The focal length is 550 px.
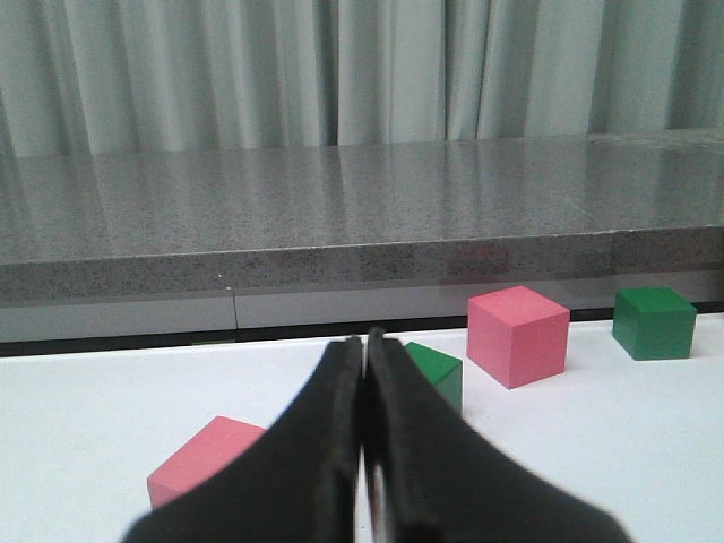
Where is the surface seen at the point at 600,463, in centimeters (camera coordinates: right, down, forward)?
(16.2, 14.8, 38.2)

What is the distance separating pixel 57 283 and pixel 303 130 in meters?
0.69

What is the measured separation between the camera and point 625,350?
0.51 m

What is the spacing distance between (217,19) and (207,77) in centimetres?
11.2

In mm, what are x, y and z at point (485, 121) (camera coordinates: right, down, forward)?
(249, -253, 1125)

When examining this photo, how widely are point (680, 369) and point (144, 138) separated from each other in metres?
1.03

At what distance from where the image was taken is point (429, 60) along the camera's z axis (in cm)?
108.0

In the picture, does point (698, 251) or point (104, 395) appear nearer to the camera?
point (104, 395)

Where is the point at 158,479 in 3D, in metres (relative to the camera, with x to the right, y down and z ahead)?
(-0.113, 0.129, 0.309)

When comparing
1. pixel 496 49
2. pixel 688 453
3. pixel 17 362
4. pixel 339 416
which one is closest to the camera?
pixel 339 416

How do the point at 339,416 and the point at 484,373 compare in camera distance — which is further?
the point at 484,373

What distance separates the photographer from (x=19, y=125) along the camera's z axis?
3.545 ft

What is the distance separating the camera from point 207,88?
3.692 ft

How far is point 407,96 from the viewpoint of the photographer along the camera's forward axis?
110.8 centimetres

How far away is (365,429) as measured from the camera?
0.11m

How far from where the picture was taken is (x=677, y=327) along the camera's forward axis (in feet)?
1.59

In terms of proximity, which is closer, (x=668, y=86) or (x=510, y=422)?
(x=510, y=422)

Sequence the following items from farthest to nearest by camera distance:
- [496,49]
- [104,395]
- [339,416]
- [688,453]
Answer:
[496,49], [104,395], [688,453], [339,416]

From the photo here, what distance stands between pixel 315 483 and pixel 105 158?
1150 millimetres

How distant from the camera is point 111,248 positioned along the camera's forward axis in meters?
0.55

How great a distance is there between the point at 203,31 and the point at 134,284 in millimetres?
722

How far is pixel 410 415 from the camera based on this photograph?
0.09 meters

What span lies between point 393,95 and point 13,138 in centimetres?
74.5
